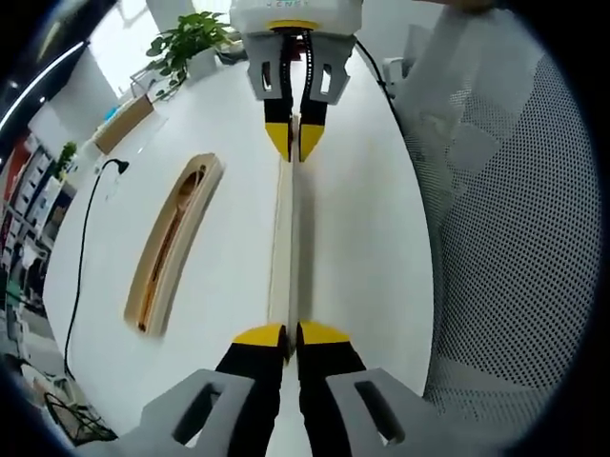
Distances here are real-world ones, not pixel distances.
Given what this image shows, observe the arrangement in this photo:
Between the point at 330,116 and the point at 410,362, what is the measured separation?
1.040 feet

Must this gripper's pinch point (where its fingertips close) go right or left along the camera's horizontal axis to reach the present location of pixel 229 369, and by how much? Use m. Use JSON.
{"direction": "left", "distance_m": 0.023}

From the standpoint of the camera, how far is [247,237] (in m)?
0.192

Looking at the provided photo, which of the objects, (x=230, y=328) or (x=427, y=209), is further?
(x=427, y=209)

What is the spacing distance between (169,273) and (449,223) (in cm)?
29.1

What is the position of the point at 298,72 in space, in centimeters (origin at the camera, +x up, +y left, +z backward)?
(39.6, -0.5, -39.4)

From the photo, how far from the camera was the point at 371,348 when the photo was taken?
0.417 ft

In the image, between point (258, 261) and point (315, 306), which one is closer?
point (315, 306)

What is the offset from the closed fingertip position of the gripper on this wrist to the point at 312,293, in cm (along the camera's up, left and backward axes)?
(-0.1, -1.5, -3.3)

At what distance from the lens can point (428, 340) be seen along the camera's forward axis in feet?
0.388

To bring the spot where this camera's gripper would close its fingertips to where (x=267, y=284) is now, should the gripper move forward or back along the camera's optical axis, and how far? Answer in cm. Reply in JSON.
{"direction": "forward", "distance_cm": 4.3}

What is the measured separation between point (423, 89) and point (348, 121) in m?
0.132

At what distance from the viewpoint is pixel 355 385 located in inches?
1.87

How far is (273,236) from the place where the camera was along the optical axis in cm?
18.8

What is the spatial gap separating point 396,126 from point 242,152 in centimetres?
22.3

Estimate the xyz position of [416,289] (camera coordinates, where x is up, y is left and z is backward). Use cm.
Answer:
(-5.0, -9.9, -14.1)

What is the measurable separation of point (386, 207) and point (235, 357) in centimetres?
17.6

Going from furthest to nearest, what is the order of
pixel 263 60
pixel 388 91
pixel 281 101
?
pixel 388 91 > pixel 281 101 > pixel 263 60

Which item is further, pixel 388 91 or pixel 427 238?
pixel 388 91

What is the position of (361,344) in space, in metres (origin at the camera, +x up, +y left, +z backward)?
(-0.088, -0.050, -0.131)

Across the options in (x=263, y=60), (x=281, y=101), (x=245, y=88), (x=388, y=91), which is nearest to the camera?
(x=263, y=60)

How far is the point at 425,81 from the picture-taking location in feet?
0.597

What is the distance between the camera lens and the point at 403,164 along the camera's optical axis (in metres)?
0.202

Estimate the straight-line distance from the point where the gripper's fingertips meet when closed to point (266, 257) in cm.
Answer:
6.5

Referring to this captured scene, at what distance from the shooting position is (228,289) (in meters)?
0.170

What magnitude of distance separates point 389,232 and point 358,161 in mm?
94

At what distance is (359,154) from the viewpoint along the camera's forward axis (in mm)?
218
